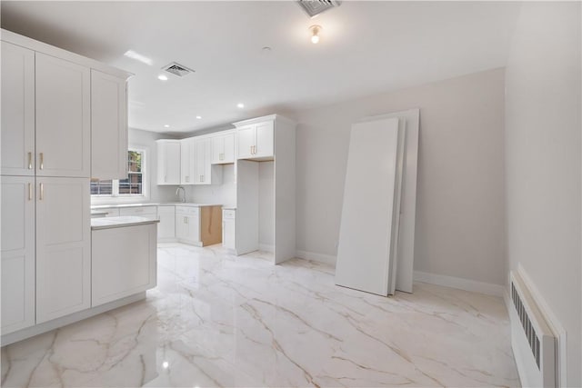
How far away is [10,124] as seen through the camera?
2.00m

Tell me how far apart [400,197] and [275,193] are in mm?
1895

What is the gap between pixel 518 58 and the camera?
2.09 m

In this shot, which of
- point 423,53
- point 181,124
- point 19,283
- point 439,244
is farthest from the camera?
point 181,124

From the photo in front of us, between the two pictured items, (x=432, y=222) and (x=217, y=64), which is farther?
(x=432, y=222)

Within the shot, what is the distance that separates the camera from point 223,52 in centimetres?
262

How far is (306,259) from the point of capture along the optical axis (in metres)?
4.54

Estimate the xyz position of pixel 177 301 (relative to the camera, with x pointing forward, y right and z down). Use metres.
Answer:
(2.87, -1.25, 1.19)

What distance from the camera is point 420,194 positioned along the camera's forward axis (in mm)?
3463

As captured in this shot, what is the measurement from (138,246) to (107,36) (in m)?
2.05

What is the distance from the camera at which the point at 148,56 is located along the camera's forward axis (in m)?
2.72

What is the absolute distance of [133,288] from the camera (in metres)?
2.73

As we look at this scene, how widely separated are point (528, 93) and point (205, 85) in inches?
131

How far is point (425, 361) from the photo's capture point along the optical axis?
6.20 feet

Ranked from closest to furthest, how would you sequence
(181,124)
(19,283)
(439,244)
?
(19,283) < (439,244) < (181,124)

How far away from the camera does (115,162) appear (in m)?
2.63

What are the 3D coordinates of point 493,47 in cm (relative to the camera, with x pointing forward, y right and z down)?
(255, 199, -144)

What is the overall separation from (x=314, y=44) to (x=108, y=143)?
88.0 inches

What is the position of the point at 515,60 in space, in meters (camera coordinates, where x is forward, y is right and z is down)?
(2.26, 1.95, -1.16)

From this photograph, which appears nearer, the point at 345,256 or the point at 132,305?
the point at 132,305

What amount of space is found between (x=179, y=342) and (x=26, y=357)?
1.05m

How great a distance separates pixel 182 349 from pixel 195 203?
4745 mm

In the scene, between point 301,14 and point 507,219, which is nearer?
point 301,14
